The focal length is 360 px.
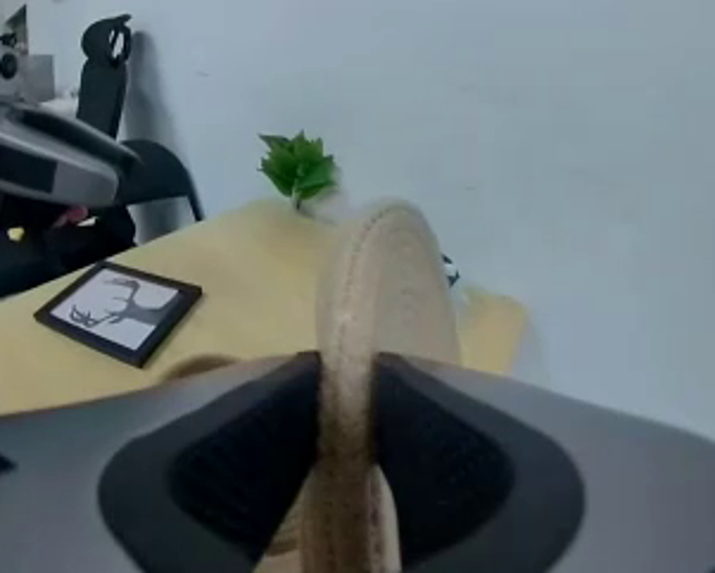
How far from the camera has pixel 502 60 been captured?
16.00 inches

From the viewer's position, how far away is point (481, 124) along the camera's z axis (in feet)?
1.545

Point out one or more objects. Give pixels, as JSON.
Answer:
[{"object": "lid", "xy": [367, 336]}]

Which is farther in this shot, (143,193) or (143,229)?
(143,229)

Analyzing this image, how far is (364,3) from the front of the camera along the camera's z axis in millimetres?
470

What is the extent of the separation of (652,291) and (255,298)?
575 millimetres

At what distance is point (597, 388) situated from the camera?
1.823 ft

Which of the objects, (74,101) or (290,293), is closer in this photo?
(290,293)

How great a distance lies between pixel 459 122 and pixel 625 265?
1.039 feet

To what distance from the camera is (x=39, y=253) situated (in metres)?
0.928

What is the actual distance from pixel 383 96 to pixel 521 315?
0.421m

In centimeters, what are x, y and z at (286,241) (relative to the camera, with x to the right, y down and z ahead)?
(-13.6, -8.3, 67.9)

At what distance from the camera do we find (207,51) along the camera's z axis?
0.748 m

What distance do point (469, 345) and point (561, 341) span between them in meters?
0.180

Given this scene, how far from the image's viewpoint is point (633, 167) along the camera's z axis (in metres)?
0.381

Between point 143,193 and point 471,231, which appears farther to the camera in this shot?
point 143,193

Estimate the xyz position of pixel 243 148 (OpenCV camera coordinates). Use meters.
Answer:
(-0.285, -0.330, 0.817)

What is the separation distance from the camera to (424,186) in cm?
57.5
